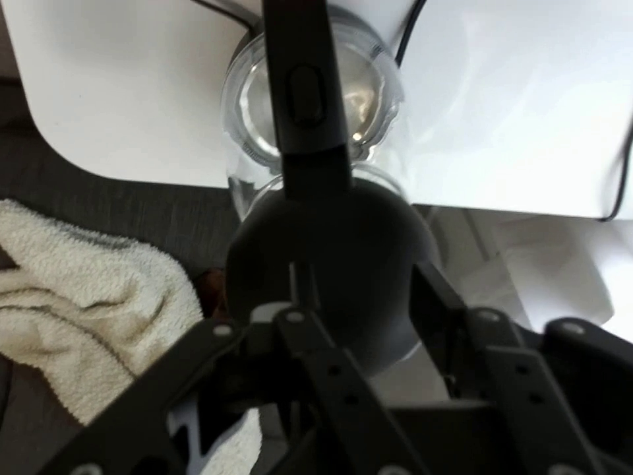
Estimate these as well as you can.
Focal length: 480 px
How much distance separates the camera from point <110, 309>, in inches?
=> 39.7
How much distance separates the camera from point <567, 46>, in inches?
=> 18.9
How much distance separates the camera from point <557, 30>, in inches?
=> 18.4
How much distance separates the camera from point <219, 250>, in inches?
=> 42.0
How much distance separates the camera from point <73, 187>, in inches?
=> 37.3
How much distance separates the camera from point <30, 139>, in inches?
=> 37.7
